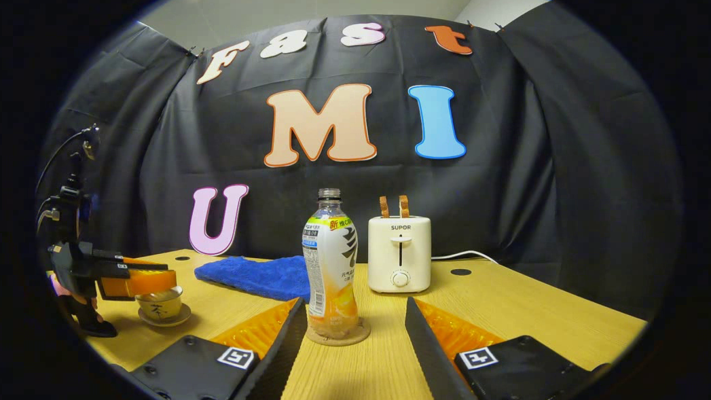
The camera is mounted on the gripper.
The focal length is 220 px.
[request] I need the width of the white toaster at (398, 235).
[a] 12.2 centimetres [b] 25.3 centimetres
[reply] a
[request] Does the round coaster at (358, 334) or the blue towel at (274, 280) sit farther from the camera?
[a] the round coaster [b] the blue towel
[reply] b
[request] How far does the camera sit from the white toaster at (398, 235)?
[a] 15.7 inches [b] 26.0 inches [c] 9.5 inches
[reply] a
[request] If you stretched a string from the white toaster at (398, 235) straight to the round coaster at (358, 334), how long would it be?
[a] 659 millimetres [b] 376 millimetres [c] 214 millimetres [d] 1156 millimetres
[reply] c
